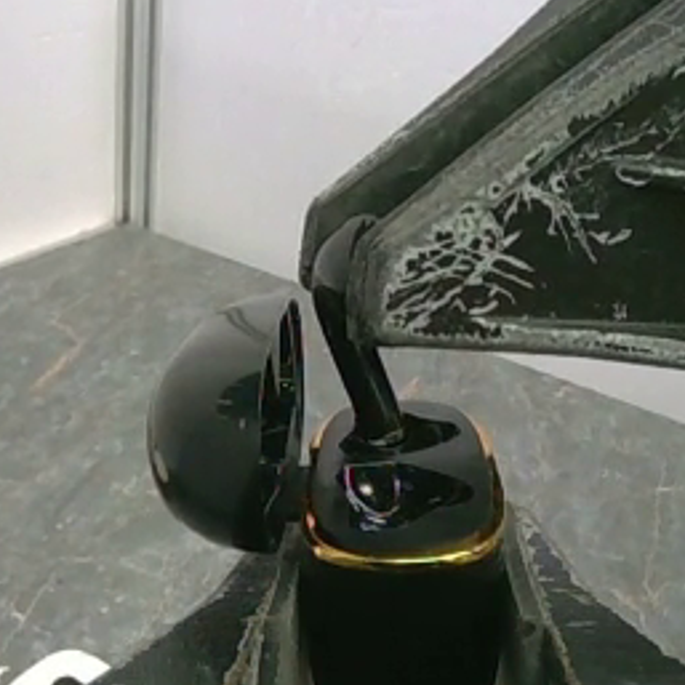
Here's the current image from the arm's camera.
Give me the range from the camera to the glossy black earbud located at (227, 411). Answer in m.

0.127m.

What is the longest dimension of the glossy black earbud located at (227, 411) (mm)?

30mm.

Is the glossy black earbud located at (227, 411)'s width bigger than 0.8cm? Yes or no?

Yes.

